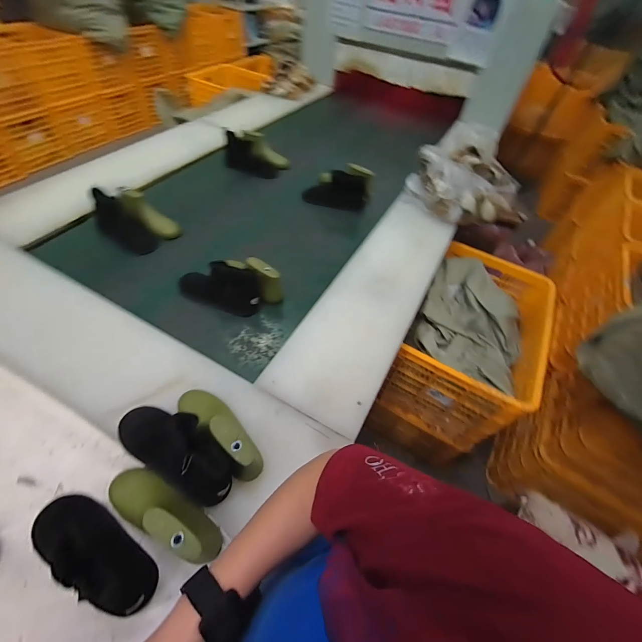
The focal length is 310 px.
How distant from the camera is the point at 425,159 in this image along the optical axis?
3.441 feet

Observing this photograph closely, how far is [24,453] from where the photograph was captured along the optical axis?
1.809 feet

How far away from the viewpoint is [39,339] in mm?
688

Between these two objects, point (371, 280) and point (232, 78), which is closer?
point (371, 280)

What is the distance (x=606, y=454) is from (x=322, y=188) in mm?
1283

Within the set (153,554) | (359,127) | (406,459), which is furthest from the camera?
(359,127)

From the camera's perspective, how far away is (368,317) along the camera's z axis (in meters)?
0.792

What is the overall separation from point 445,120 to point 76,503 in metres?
2.316

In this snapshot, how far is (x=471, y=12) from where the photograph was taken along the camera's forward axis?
5.005 feet

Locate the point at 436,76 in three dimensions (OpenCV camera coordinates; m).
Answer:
(0.649, -1.373, 1.721)

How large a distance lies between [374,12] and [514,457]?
227.2 centimetres

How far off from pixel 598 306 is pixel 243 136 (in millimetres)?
1603

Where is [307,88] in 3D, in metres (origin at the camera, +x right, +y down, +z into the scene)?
(-0.083, -1.459, 1.920)

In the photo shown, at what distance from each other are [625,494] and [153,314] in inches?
58.51

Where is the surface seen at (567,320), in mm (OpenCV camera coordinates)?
(1103, -3, 1374)

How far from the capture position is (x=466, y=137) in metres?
1.117

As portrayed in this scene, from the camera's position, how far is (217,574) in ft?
0.929

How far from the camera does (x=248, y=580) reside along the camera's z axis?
286mm

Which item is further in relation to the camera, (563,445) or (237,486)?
(563,445)

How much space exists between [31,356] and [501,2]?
2288mm

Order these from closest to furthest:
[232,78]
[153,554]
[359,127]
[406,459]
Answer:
[153,554] → [406,459] → [359,127] → [232,78]

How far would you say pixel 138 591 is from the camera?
16.57 inches

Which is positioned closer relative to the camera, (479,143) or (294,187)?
(479,143)
